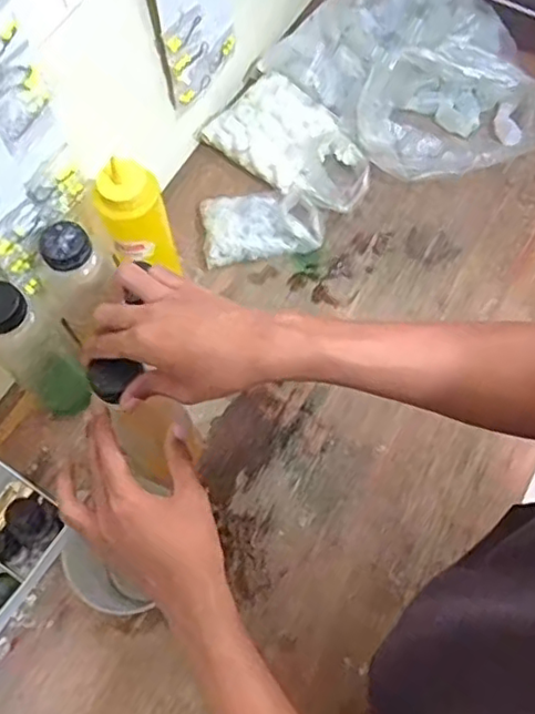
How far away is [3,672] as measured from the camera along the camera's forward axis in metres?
0.584

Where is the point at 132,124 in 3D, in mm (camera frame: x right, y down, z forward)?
(-218, -374, 1069)

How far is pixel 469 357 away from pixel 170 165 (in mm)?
825

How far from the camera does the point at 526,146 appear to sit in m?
0.765

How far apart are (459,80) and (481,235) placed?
0.637 ft

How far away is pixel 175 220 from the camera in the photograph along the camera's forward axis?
784 mm

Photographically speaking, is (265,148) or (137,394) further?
(265,148)

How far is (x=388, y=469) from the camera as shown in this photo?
0.658m

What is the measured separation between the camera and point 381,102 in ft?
2.512

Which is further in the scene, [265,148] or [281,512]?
[265,148]

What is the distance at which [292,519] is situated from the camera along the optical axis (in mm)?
637

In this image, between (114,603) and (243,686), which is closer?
(243,686)

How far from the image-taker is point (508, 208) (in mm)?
761

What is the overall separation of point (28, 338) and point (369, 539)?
35.9 cm

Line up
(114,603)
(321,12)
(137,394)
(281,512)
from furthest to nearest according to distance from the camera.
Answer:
(321,12) → (281,512) → (114,603) → (137,394)

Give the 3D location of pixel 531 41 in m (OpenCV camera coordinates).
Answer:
(0.335, -0.401, 0.856)

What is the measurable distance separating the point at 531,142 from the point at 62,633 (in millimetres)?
703

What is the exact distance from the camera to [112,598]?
578 mm

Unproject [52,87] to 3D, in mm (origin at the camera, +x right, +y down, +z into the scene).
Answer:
(-327, -411, 1007)

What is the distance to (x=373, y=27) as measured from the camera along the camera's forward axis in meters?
0.823

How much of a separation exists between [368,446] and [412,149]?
34.3cm

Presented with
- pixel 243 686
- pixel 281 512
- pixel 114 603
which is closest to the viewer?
pixel 243 686

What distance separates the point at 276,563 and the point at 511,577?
290mm
